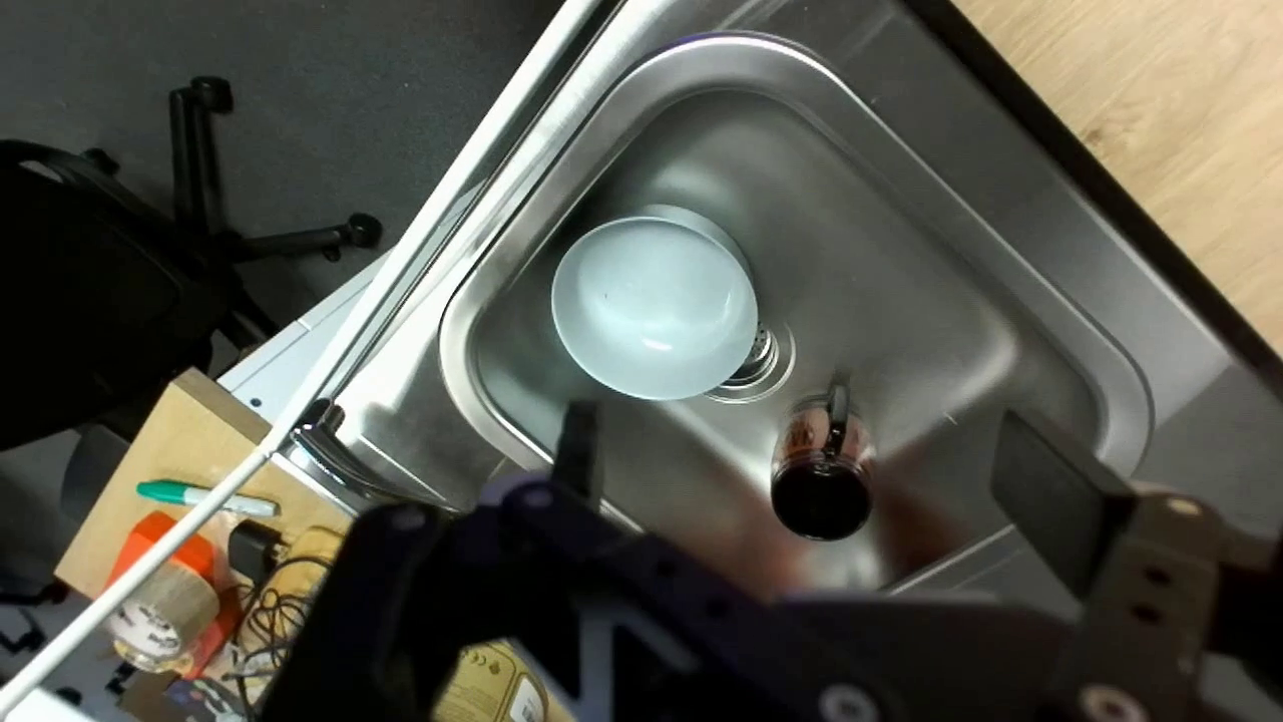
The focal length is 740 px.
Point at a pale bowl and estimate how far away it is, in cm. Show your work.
Position in the image: (655, 305)
Edges: (621, 217), (690, 396)
Size in pixels = √((690 − 621)² + (396 − 217)²) = 192 px
Real size ≈ 17.3 cm
Depth = focal length × real size ÷ size in pixels = 740 × 17.3 ÷ 192 = 66.7 cm
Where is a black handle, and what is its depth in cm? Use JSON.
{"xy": [838, 416], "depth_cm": 67.4}
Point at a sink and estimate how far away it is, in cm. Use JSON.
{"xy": [862, 231], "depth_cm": 62.3}
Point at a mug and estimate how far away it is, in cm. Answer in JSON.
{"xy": [822, 471], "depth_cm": 63.4}
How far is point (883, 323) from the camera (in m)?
0.66
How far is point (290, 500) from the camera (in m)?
0.71
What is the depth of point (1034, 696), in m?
0.08
